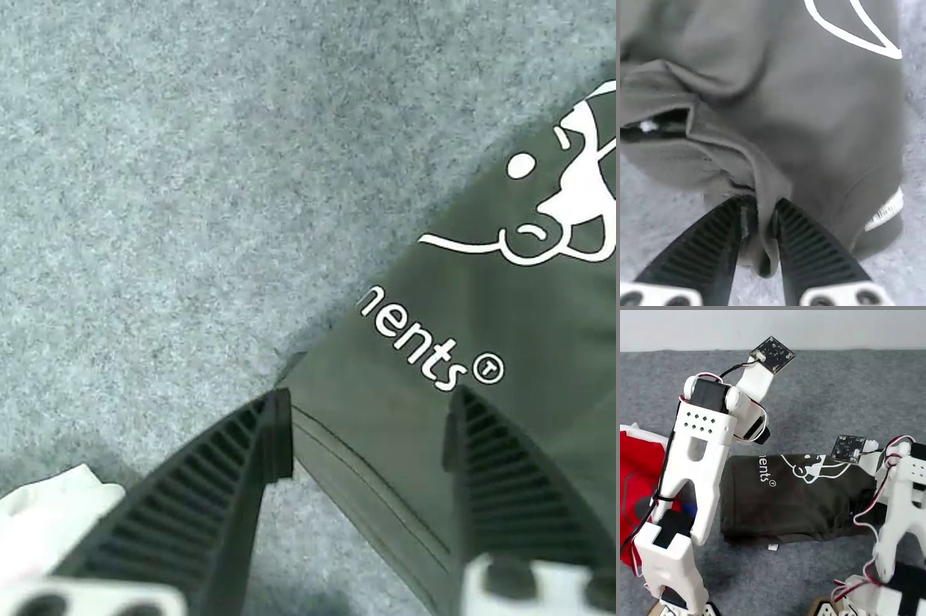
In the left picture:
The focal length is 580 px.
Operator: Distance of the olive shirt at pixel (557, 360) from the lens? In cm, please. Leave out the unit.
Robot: 24.1
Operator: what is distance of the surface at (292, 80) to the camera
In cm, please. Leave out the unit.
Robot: 26.0
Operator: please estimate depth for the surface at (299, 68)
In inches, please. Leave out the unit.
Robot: 10.2
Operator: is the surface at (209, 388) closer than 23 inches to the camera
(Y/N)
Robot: Y
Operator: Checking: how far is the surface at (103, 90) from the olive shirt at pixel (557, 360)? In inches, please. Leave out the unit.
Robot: 9.4
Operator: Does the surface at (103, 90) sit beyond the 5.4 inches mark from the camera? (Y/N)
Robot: Y
